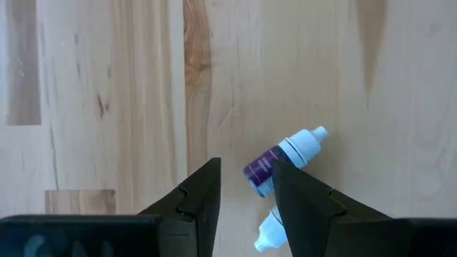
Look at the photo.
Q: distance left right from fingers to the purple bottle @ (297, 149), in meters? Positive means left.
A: -0.024
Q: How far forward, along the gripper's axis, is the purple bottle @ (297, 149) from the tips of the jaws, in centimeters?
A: 1.0
